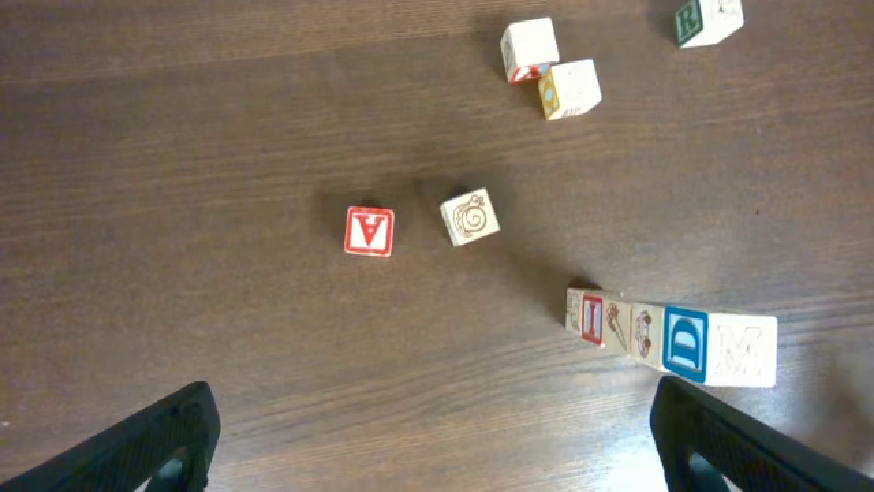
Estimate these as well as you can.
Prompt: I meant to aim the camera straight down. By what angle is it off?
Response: 5 deg

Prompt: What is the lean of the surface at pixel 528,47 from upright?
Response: 87 deg

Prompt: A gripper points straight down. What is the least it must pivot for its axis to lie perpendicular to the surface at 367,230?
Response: 0 deg

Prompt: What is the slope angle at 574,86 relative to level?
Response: 1 deg

